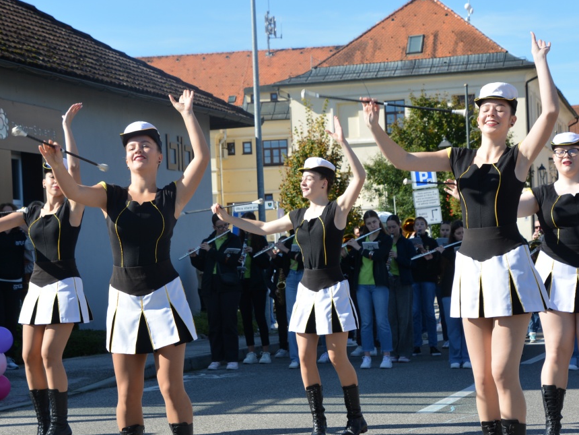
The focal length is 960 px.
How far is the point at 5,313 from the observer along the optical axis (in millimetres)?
12089

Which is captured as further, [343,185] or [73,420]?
[343,185]

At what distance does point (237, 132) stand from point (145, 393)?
5759cm

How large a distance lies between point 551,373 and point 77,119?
14.5 metres

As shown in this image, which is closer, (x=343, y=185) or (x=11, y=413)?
(x=11, y=413)

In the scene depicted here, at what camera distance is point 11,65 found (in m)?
16.3

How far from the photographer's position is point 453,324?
12.2 meters

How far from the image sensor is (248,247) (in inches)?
534

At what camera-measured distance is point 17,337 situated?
14204 mm

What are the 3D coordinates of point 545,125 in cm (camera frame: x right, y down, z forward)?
(133, -48, 501)

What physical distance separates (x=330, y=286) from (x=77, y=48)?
1429cm

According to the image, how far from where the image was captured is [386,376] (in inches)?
445

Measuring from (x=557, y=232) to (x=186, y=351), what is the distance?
8.82 meters

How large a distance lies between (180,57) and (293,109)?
2373 cm

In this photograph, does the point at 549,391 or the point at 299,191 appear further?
the point at 299,191

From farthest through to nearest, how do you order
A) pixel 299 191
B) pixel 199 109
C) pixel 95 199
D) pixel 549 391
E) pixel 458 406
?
pixel 299 191 > pixel 199 109 > pixel 458 406 > pixel 549 391 > pixel 95 199

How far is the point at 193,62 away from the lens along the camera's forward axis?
248 ft

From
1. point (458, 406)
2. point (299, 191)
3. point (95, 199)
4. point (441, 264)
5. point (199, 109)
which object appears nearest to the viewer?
point (95, 199)

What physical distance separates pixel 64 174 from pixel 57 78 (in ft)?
44.1

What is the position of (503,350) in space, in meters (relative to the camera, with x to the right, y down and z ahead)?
(1.14, 0.71, 5.11)

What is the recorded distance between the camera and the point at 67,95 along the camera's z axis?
759 inches

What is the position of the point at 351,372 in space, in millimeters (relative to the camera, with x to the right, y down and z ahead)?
(483, 1214, 7533)

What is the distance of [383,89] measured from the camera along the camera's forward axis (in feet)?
178
